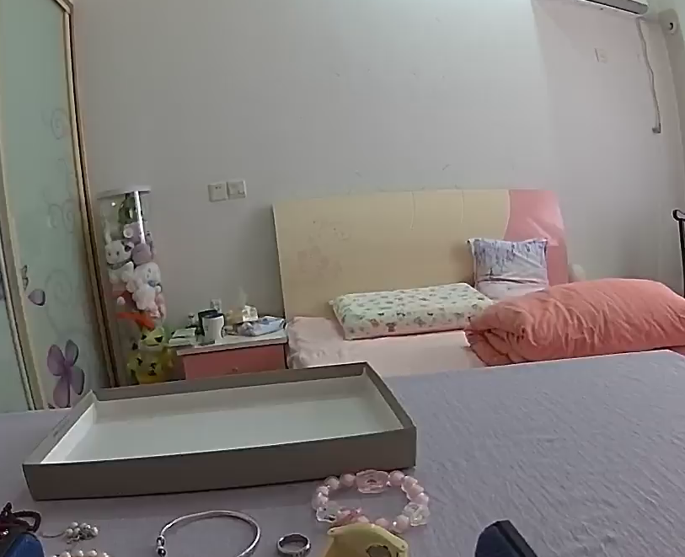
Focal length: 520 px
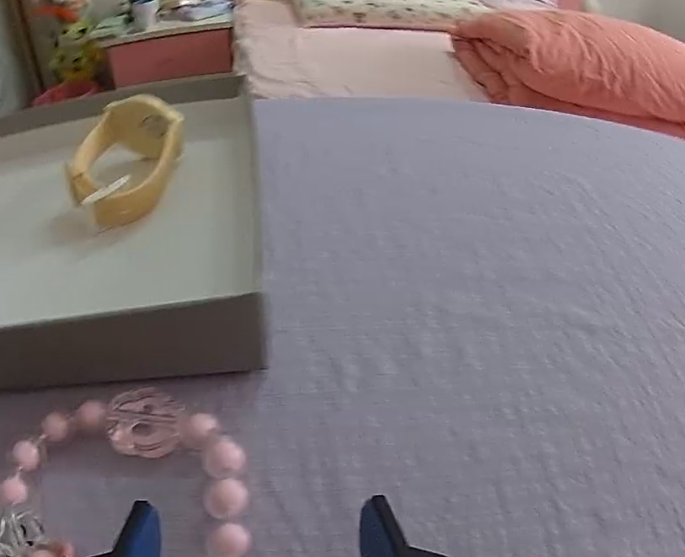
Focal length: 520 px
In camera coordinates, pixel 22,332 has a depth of 0.14 m.
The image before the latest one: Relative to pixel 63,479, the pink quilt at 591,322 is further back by 1.00 m.
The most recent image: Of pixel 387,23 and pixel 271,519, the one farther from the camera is pixel 387,23.
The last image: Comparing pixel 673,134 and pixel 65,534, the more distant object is pixel 673,134.
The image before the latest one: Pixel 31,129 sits 1.74 m from the camera.
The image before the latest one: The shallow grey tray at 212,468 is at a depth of 0.37 m.
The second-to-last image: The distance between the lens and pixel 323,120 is 2.47 m.
